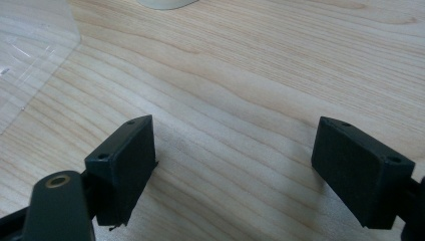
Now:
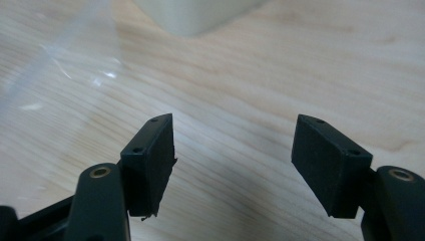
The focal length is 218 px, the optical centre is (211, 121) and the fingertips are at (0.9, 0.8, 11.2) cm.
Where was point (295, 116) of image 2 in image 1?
[291, 110]
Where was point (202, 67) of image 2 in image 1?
[179, 46]
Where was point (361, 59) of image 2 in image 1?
[375, 43]
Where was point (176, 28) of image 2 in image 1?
out of view
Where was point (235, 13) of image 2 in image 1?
out of view
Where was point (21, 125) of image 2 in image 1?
out of view
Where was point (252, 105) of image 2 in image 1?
[236, 94]
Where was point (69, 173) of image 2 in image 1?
out of view
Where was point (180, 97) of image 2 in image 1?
[147, 82]
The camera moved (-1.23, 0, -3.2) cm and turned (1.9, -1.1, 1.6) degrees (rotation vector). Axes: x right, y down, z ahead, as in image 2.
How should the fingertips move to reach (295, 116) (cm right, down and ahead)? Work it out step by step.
In image 1: (291, 110)
Lens distortion: small
Without the rotation = (291, 110) rotated by (-1.9, 1.1, -1.6) degrees = (295, 115)
Parallax in y = 115 - 116 = -1 px, too small to triangulate
Depth ≈ 14.7 cm
Right of the camera = (x - centre x) * depth / focal length = (295 - 211) * 14.7 / 218 = 5.7 cm
Down from the camera = (y - centre y) * depth / focal length = (116 - 121) * 14.7 / 218 = -0.3 cm
Offset = (right, down, depth) - fingertips = (5.7, -0.3, 14.7) - (0.9, 0.8, 11.2) = (4.8, -1.1, 3.5) cm
Between the fingers? no
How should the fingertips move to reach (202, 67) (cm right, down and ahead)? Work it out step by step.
In image 1: (179, 46)
Lens distortion: small
Without the rotation = (179, 46) rotated by (-1.9, 1.1, -1.6) degrees = (182, 55)
Parallax in x = 182 - 202 = -20 px
Pixels from centre = 182 - 211 = -29 px
Depth = (focal length * move right - pixels from centre * move ahead) / parallax = (218 * (-1.23) - (-29) * (-3.2)) / (-20) = (-268.14 - 92.8) / (-20) = -360.94 / (-20) = 18.0 cm
Right of the camera = (x - centre x) * depth / focal length = (202 - 211) * 18.0 / 218 = -0.7 cm
Down from the camera = (y - centre y) * depth / focal length = (67 - 121) * 18.0 / 218 = -4.5 cm
Offset = (right, down, depth) - fingertips = (-0.7, -4.5, 18.0) - (0.9, 0.8, 11.2) = (-1.6, -5.3, 6.8) cm
Between the fingers? no
